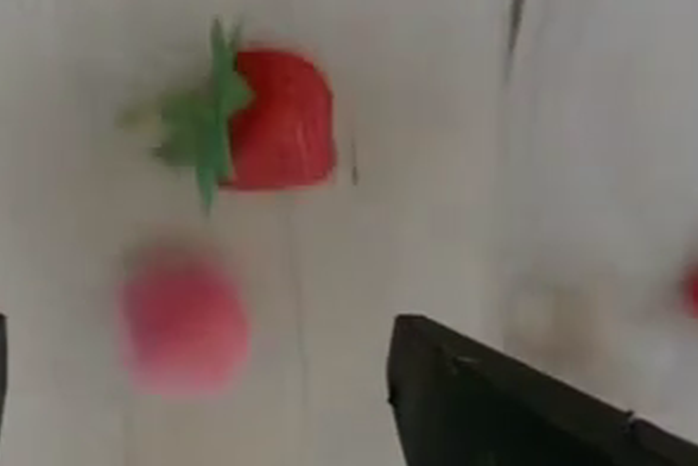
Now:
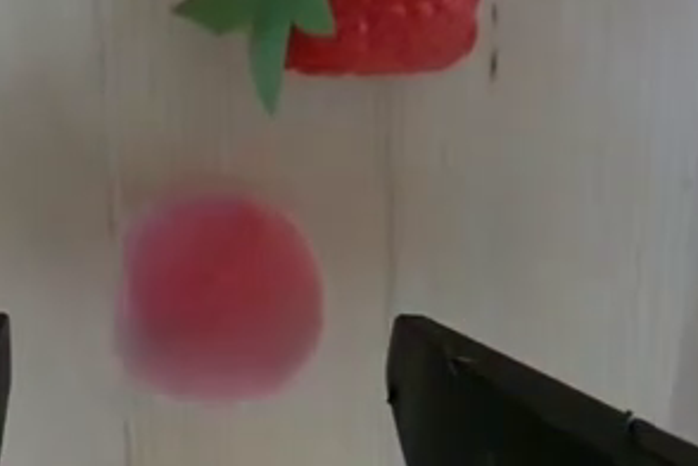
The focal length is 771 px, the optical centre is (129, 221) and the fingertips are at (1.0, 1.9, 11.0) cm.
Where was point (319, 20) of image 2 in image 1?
[231, 166]
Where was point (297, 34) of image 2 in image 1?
[220, 172]
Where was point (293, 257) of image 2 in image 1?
[230, 299]
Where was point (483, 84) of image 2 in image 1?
[348, 188]
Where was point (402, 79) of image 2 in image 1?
[296, 186]
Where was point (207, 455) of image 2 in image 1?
[181, 430]
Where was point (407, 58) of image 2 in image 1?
[287, 183]
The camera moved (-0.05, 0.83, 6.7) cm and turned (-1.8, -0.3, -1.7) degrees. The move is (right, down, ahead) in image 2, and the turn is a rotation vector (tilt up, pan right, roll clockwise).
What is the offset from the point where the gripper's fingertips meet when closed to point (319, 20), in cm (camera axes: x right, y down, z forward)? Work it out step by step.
In image 1: (231, 166)
Lens distortion: small
Without the rotation = (231, 166) rotated by (1.8, 0.3, 1.7) degrees = (237, 145)
Parallax in y = 145 - 20 = 125 px
Pixels from centre = 145 - 221 = -76 px
Depth = (focal length * move down - pixels from centre * move ahead) / parallax = (771 * 0.83 - (-76) * 6.7) / 125 = (639.93 - (-509.2)) / 125 = 1149.13 / 125 = 9.2 cm
Right of the camera = (x - centre x) * depth / focal length = (319 - 129) * 9.2 / 771 = 2.3 cm
Down from the camera = (y - centre y) * depth / focal length = (20 - 221) * 9.2 / 771 = -2.4 cm
From the fingertips = (right, down, depth) - fingertips = (2.3, -2.4, 9.2) - (1.0, 1.9, 11.0) = (1.3, -4.3, -1.8) cm
Between the fingers? no
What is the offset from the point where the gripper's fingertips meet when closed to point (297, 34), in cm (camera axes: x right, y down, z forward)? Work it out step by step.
In image 1: (220, 172)
Lens distortion: small
Without the rotation = (220, 172) rotated by (1.8, 0.3, 1.7) degrees = (226, 150)
Parallax in y = 150 - 34 = 116 px
Pixels from centre = 150 - 221 = -71 px
Depth = (focal length * move down - pixels from centre * move ahead) / parallax = (771 * 0.83 - (-71) * 6.7) / 116 = (639.93 - (-475.7)) / 116 = 1115.63 / 116 = 9.6 cm
Right of the camera = (x - centre x) * depth / focal length = (297 - 129) * 9.6 / 771 = 2.1 cm
Down from the camera = (y - centre y) * depth / focal length = (34 - 221) * 9.6 / 771 = -2.3 cm
From the fingertips = (right, down, depth) - fingertips = (2.1, -2.3, 9.6) - (1.0, 1.9, 11.0) = (1.1, -4.2, -1.4) cm
Between the fingers? no
